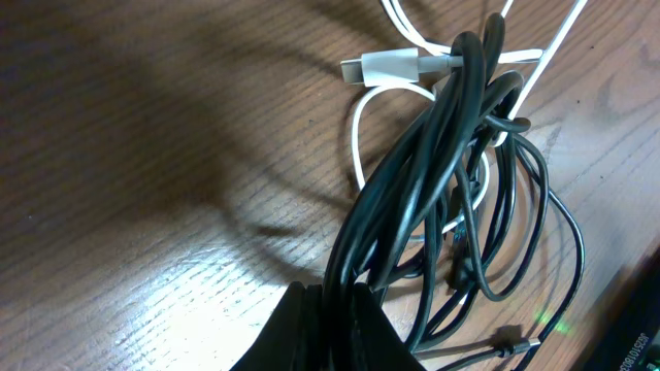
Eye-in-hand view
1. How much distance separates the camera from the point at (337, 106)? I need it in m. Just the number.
0.149
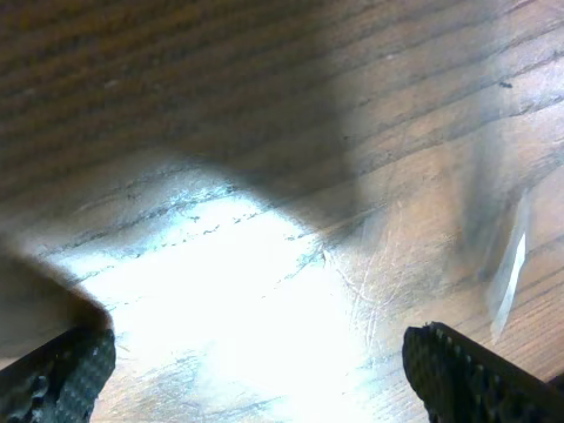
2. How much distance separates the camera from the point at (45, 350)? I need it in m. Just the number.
0.074
